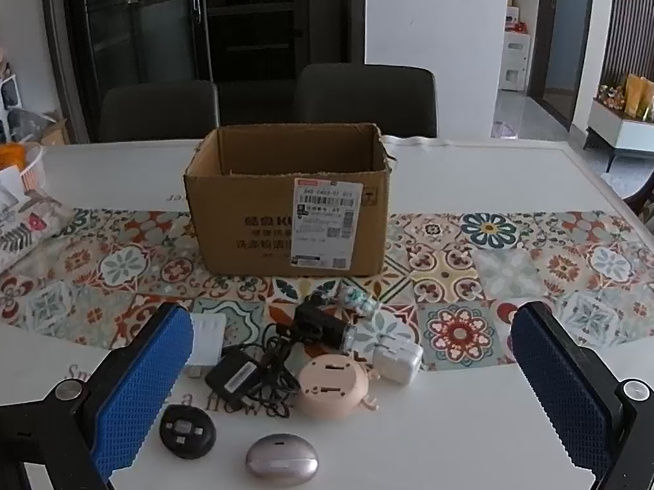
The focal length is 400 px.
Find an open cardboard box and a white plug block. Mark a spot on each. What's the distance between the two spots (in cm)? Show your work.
Open cardboard box: pixel (290, 200), depth ≈ 44.3 cm
White plug block: pixel (209, 340), depth ≈ 40.1 cm
Difference in the image plane ≈ 17.8 cm
Depth difference = 44.3 - 40.1 = 4.2 cm
Distance = sqrt(difference in the image plane^2 + depth difference^2) = sqrt(17.8^2 + 4.2^2) = 18.3 cm
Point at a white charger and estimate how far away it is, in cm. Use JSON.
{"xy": [396, 362], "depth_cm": 35.7}
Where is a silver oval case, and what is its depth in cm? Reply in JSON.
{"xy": [282, 459], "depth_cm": 27.9}
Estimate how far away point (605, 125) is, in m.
2.310
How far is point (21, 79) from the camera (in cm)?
156.5
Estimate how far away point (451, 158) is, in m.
0.807
